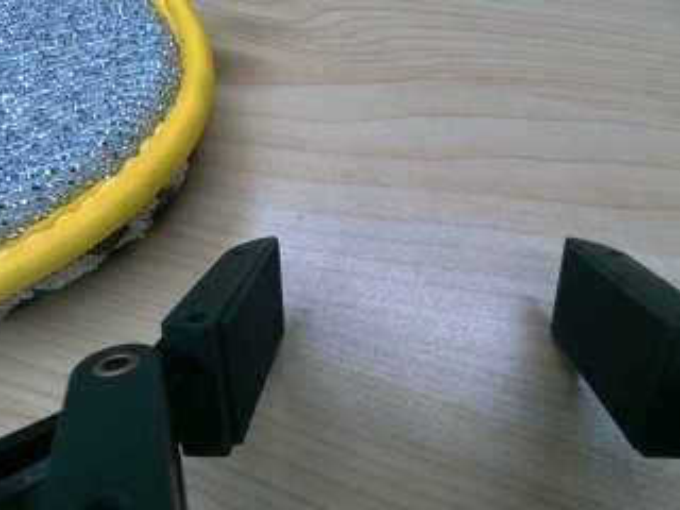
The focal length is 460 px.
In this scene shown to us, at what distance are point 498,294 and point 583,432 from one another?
0.035 meters

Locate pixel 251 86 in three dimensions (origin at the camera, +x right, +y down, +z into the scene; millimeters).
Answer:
(-28, -54, 150)

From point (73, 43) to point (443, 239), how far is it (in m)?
0.104

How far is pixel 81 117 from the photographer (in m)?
0.106

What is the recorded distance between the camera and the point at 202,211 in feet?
0.422

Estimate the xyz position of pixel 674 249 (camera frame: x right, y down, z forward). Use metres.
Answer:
(0.087, -0.001, 0.112)

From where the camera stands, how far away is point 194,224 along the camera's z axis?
0.127 m

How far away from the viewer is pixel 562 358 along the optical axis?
0.102 m

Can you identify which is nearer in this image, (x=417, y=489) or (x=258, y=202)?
(x=417, y=489)

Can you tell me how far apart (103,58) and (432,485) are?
0.123 metres

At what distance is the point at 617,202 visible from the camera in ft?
0.394

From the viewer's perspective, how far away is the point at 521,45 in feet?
0.496

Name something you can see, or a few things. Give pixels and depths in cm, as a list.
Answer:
- scrubber [28,117]: 10.7 cm

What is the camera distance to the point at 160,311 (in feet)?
0.380

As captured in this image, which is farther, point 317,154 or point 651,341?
point 317,154

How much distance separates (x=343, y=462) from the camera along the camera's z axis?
3.77 inches

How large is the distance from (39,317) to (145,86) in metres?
0.061

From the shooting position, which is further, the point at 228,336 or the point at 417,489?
the point at 417,489
